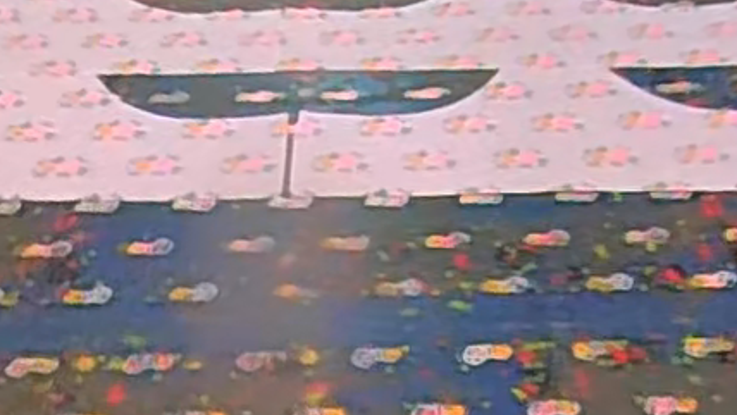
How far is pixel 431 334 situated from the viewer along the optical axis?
2.416 feet

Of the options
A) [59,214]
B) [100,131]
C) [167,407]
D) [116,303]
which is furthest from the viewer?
[100,131]

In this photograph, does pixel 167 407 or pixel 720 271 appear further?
pixel 720 271

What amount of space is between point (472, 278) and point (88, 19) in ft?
1.75

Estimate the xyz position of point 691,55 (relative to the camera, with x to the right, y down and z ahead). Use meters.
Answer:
(0.306, -0.144, 1.005)

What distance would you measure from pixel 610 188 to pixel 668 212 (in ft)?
0.18

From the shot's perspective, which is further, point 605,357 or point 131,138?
point 131,138

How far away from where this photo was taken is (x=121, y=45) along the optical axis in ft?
3.46

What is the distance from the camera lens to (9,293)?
0.78m

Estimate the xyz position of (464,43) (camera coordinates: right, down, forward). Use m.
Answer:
(0.093, -0.158, 1.033)

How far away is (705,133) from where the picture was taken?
91.4 cm

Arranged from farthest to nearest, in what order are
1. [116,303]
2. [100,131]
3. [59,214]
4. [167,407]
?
[100,131], [59,214], [116,303], [167,407]

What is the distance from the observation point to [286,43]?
104.5 centimetres

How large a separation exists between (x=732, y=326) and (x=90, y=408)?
437mm

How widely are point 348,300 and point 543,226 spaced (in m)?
0.17

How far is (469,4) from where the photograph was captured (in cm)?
109.2

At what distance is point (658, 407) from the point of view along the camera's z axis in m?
0.69

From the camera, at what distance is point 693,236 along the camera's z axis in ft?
2.63

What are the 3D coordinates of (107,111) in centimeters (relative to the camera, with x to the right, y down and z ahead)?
(-23.2, -8.6, 96.4)

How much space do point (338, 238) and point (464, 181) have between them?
0.12m

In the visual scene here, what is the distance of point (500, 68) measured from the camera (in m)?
1.00

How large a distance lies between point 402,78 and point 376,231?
21.9 cm

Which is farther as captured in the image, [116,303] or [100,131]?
[100,131]
